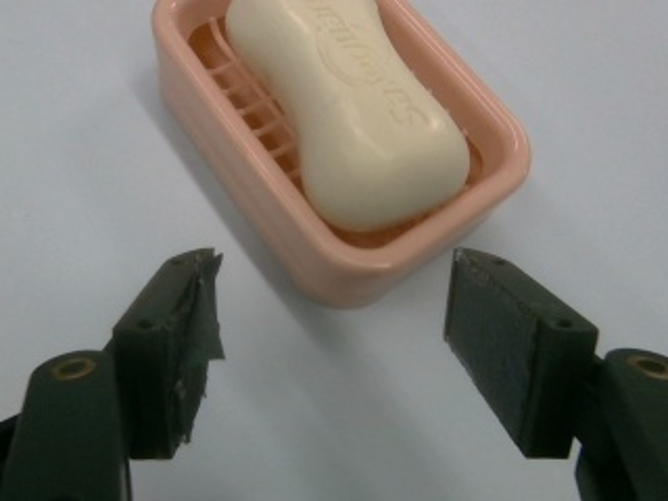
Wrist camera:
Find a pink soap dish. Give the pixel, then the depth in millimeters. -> (x=351, y=278), 128 mm
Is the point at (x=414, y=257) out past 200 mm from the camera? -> No.
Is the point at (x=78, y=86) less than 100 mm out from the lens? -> No.
